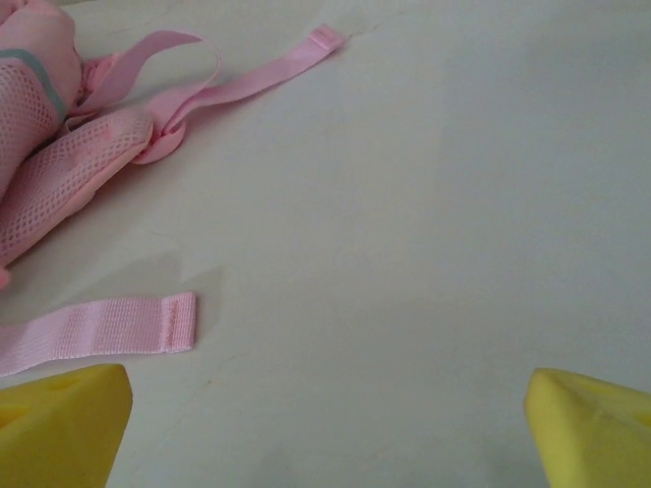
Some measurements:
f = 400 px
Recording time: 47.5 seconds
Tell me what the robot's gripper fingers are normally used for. They are used for grasping and holding objects.
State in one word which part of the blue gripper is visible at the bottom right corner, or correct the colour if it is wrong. Yellow
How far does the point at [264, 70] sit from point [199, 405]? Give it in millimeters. 205 mm
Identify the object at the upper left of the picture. It is part of a pink bag with mesh-covered padding and straps.
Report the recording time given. 47.5 seconds
